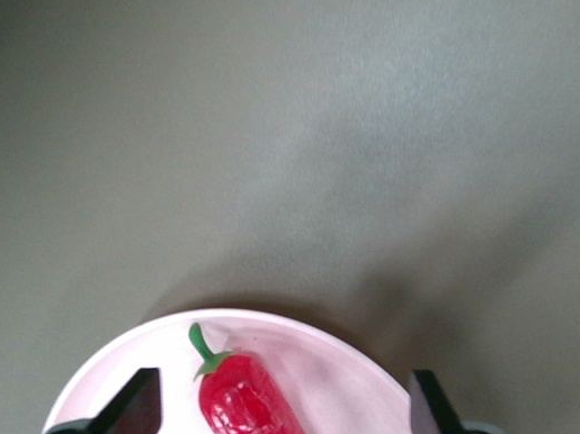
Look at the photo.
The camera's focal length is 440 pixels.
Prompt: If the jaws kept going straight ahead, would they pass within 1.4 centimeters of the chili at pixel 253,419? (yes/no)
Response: No.

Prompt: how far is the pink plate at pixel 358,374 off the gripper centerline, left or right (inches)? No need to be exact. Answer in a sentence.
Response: For the fingers to line up with the pink plate at pixel 358,374, the hand should shift 1 inch right.

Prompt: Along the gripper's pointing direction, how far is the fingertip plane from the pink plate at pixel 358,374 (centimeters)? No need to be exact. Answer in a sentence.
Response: Counting only the direction the gripper points, the pink plate at pixel 358,374 is ahead of the jaw tips by 2 centimeters.

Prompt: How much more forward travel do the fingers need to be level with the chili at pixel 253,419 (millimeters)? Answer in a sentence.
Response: To be level with the chili at pixel 253,419, the gripper must still advance 15 millimeters.

